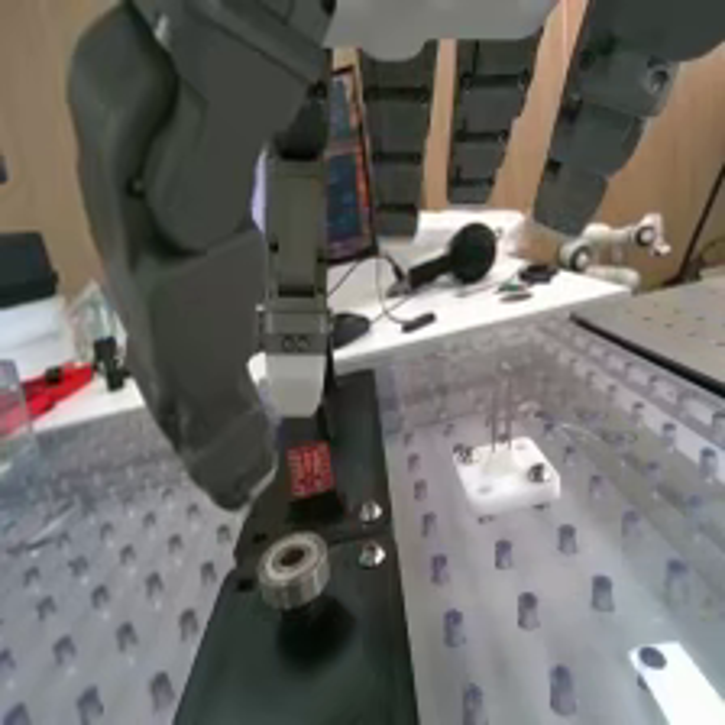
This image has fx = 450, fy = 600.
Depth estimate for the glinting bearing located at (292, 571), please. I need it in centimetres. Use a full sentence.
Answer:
Relative to the camera, the glinting bearing located at (292, 571) sits at a depth of 14.1 cm.
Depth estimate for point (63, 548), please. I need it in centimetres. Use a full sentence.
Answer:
Relative to the camera, point (63, 548) sits at a depth of 23.4 cm.
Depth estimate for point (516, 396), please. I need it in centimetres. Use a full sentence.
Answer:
Relative to the camera, point (516, 396) sits at a depth of 28.2 cm.
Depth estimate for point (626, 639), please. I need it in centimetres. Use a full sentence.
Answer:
Relative to the camera, point (626, 639) sits at a depth of 12.7 cm.
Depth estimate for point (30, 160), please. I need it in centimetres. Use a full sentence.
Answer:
Relative to the camera, point (30, 160) sits at a depth of 250.4 cm.
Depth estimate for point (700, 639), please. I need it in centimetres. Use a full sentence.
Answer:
Relative to the camera, point (700, 639) sits at a depth of 12.3 cm.
